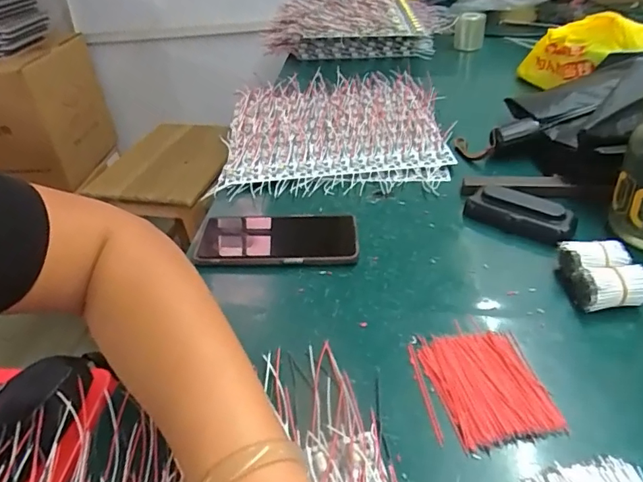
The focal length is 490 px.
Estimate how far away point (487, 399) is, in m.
0.351
